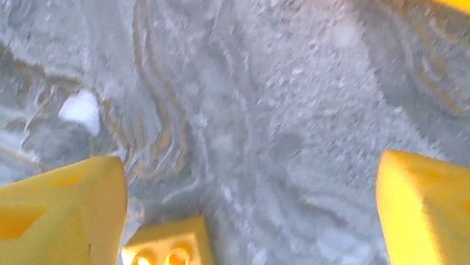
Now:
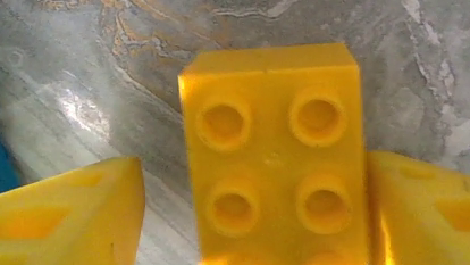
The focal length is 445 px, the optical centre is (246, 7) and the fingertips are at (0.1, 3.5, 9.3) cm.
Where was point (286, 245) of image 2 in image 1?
out of view
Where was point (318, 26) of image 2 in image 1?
[185, 206]
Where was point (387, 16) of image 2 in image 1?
[217, 200]
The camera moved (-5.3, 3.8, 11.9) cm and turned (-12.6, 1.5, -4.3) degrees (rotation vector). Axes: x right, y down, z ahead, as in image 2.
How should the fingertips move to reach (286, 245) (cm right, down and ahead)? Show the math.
In image 1: out of view, so can't triangulate
Depth ≈ 8.1 cm
Right of the camera = (x - centre x) × depth / focal length = (286 - 246) × 8.1 / 445 = 0.7 cm
Down from the camera = (y - centre y) × depth / focal length = (245 - 7) × 8.1 / 445 = 4.3 cm
From the fingertips = (right, down, depth) - fingertips = (0.7, 4.3, 8.1) - (0.1, 3.5, 9.3) = (0.6, 0.8, -1.2) cm
Between the fingers? yes
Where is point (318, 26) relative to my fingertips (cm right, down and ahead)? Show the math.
In image 1: (185, 206)
Lens distortion: small
Corrected for the turn = (185, 206) rotated by (12.6, -1.5, 4.3) degrees = (167, 93)
Parallax in x = 167 - 318 = -151 px
Pixels from centre = 167 - 246 = -79 px
Depth = (focal length × move right - pixels from centre × move ahead) / parallax = (445 × (-5.3) - (-79) × 11.9) / (-151) = (-2358.5 - (-940.1)) / (-151) = -1418.4 / (-151) = 9.4 cm
Right of the camera = (x - centre x) × depth / focal length = (318 - 246) × 9.4 / 445 = 1.5 cm
Down from the camera = (y - centre y) × depth / focal length = (26 - 7) × 9.4 / 445 = 0.4 cm
From the fingertips = (right, down, depth) - fingertips = (1.5, 0.4, 9.4) - (0.1, 3.5, 9.3) = (1.4, -3.1, 0.1) cm
Between the fingers? no
